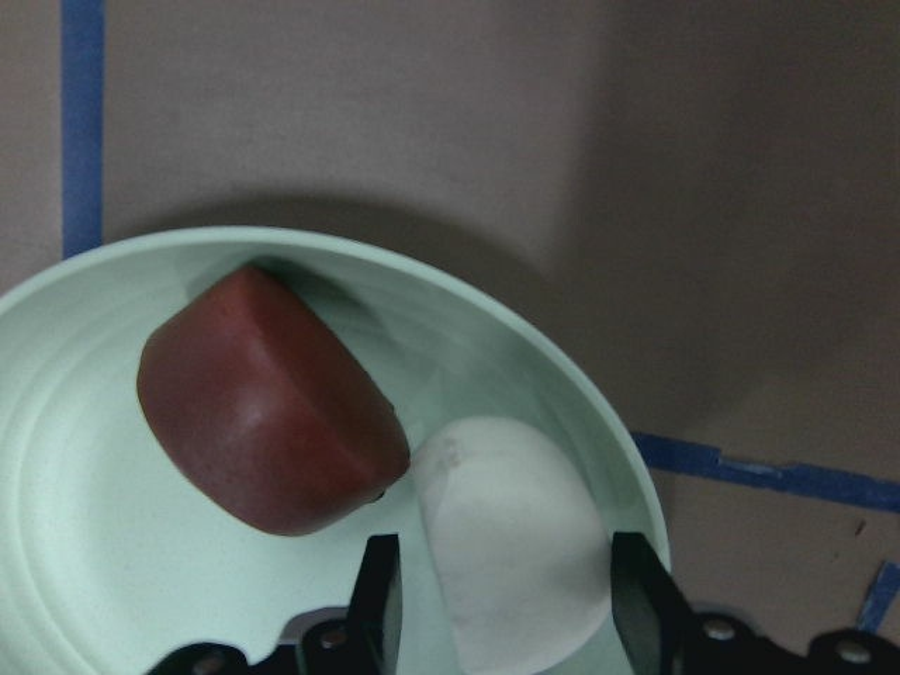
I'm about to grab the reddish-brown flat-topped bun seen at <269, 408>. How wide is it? Approximately 2.3 in.
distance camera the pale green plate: Approximately 7.5 in.
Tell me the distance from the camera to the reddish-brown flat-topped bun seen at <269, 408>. Approximately 5.2 in.
